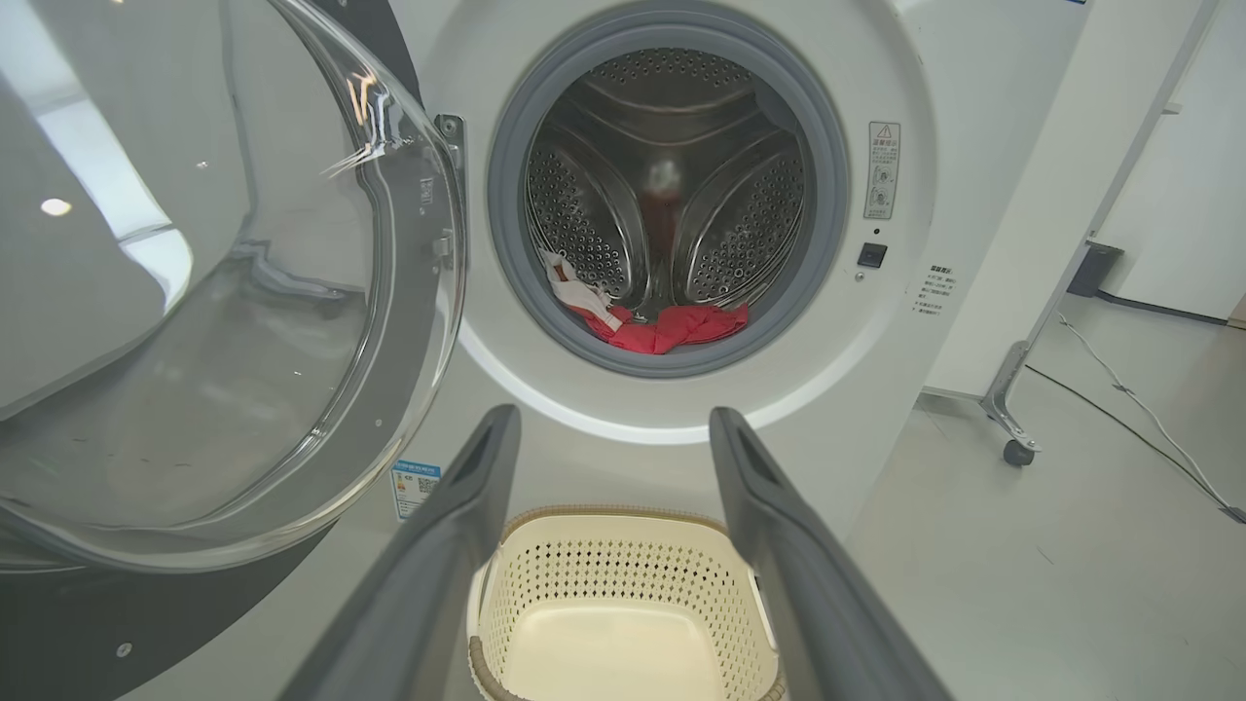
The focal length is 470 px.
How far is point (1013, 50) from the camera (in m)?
0.303
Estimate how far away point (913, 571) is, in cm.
73.3
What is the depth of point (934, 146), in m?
0.352
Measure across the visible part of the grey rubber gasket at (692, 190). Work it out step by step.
Physical size ~ 30.6 cm
Opposite edges: (487, 190), (847, 190)
Size in the image = 847 - 487 = 360 px
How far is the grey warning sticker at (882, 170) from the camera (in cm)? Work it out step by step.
Physical size ~ 7.3 cm
Opposite edges: (880, 218), (885, 122)
Size in the image = sqrt((885 - 880)**2 + (218 - 122)**2) = 96 px
Distance from the camera = focal length * physical size / size in the image = 470 * 7.3 / 96 = 35.7 cm
